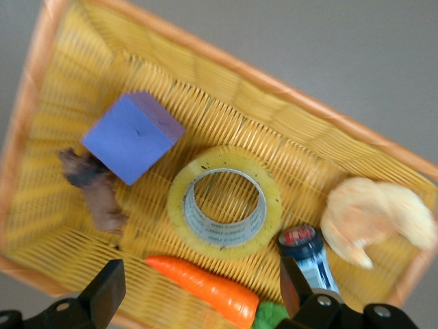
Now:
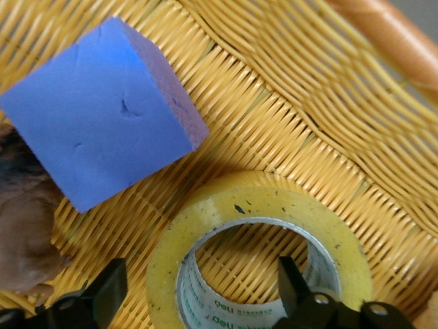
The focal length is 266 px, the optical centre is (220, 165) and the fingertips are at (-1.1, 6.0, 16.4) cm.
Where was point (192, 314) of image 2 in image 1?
[196, 227]
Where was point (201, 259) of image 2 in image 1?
[199, 203]
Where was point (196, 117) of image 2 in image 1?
[174, 125]
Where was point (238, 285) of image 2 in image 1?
[224, 213]
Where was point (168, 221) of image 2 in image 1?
[172, 182]
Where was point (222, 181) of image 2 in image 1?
[197, 156]
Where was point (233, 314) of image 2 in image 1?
[222, 228]
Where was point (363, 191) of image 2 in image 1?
[283, 143]
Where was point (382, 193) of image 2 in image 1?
[293, 142]
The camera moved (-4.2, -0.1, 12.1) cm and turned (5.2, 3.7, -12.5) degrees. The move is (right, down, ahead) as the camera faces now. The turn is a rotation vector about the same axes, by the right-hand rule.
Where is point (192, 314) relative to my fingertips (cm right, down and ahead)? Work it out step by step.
Same point in image 1: (196, 227)
Lens distortion: small
Corrected for the turn = (196, 227) rotated by (-5.2, -3.7, 12.5) degrees = (162, 245)
Parallax in y = 245 - 314 = -69 px
Pixels from centre = 245 - 165 = 80 px
Depth = (focal length · move down - pixels from centre · move ahead) / parallax = (266 · (-0.1) - 80 · 12.1) / (-69) = (-26.6 - 968) / (-69) = -994.6 / (-69) = 14.4 cm
Right of the camera = (x - centre x) · depth / focal length = (192 - 220) · 14.4 / 266 = -1.5 cm
Down from the camera = (y - centre y) · depth / focal length = (314 - 165) · 14.4 / 266 = 8.1 cm
From the fingertips = (right, down, depth) - fingertips = (-1.5, 8.1, 14.4) - (-1.1, 6.0, 16.4) = (-0.4, 2.1, -2.0) cm
If I closed now, would that point be between the fingertips? no
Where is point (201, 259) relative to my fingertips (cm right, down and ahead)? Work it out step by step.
Same point in image 1: (199, 203)
Lens distortion: small
Corrected for the turn = (199, 203) rotated by (-5.2, -3.7, 12.5) degrees = (171, 221)
Parallax in y = 221 - 259 = -38 px
Pixels from centre = 221 - 165 = 56 px
Depth = (focal length · move down - pixels from centre · move ahead) / parallax = (266 · (-0.1) - 56 · 12.1) / (-38) = (-26.6 - 677.6) / (-38) = -704.2 / (-38) = 18.5 cm
Right of the camera = (x - centre x) · depth / focal length = (201 - 220) · 18.5 / 266 = -1.3 cm
Down from the camera = (y - centre y) · depth / focal length = (259 - 165) · 18.5 / 266 = 6.5 cm
From the fingertips = (right, down, depth) - fingertips = (-1.3, 6.5, 18.5) - (-1.1, 6.0, 16.4) = (-0.2, 0.5, 2.1) cm
If I closed now, would that point be between the fingertips? no
